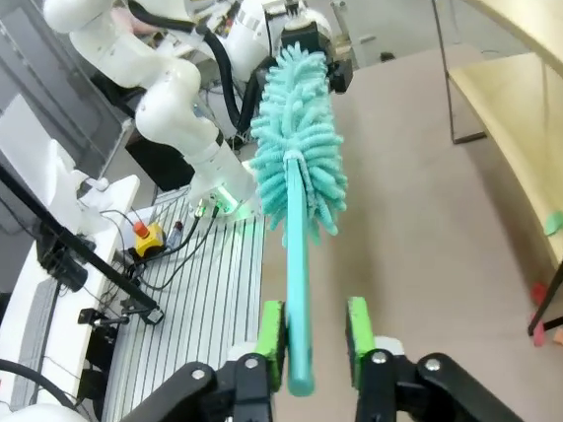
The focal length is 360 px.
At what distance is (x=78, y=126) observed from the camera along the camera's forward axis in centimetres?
312.5

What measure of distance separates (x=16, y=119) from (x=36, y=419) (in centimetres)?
92.0

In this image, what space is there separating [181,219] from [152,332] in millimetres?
361

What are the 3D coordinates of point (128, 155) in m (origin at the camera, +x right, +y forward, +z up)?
(-1.489, 3.231, 0.543)

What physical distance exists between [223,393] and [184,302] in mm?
795

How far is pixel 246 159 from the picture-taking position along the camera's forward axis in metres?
2.40

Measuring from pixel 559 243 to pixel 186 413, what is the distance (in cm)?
36.2

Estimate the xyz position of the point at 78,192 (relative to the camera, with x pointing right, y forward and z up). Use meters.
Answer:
(-0.682, 1.065, 0.063)

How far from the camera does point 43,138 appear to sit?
1061 millimetres

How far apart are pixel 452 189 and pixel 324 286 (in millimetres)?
276

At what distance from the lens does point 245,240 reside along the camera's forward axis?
893 mm

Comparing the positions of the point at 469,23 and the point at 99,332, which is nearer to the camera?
the point at 99,332

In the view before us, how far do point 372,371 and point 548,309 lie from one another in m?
0.45

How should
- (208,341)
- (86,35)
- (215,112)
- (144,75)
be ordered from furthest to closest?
(215,112), (208,341), (144,75), (86,35)

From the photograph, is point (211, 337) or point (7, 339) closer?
point (211, 337)

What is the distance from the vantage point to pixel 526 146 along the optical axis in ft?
1.21

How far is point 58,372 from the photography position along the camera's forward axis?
2.287ft

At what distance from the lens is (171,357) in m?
0.75

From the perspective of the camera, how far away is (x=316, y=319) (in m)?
0.53

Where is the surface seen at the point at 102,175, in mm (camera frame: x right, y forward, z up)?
(-1801, 3261, 363)

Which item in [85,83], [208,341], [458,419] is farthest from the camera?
[85,83]

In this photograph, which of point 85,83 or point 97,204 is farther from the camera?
point 85,83

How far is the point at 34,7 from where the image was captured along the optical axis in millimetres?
2507
